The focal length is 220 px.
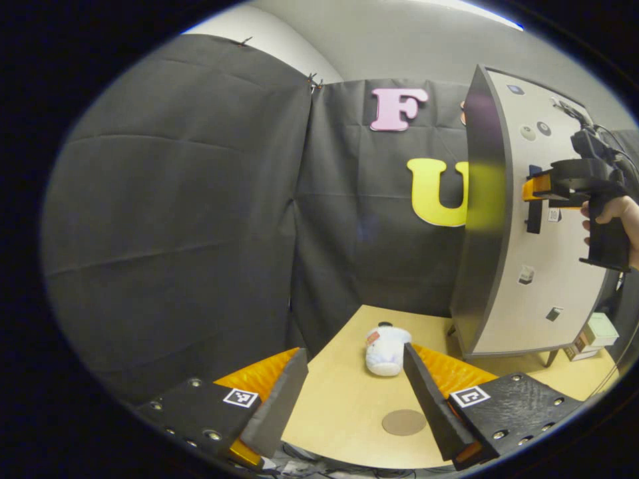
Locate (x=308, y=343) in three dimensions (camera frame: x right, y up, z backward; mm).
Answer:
(-81, -641, -1032)

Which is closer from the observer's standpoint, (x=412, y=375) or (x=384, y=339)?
(x=412, y=375)

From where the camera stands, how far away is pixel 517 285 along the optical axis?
0.278 meters

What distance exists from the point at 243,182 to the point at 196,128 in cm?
31.1

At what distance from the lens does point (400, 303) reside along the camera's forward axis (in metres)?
0.867

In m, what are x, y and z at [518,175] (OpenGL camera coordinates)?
(0.368, 0.145, -0.252)

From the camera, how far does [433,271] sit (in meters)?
0.778

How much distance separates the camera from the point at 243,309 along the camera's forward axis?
2.522 feet

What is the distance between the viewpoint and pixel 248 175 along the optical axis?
76.0 centimetres

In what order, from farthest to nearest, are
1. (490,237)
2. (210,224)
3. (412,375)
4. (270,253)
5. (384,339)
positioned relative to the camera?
(270,253) > (210,224) > (384,339) > (490,237) > (412,375)

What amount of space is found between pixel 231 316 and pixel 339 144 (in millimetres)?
963

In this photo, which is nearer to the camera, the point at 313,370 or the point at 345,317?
the point at 313,370

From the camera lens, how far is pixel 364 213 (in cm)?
88.2

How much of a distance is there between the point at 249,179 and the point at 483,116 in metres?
0.815

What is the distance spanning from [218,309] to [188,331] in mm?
164

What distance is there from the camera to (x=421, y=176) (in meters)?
0.769

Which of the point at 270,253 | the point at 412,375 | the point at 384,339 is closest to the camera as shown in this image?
the point at 412,375

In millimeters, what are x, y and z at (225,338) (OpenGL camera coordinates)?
(-394, -438, -703)

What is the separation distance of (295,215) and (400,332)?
70.1 centimetres

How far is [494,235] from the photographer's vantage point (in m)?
0.339

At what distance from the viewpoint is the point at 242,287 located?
77.0 cm

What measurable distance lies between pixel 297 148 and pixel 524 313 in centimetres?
110.1

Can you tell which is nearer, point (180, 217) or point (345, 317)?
point (180, 217)
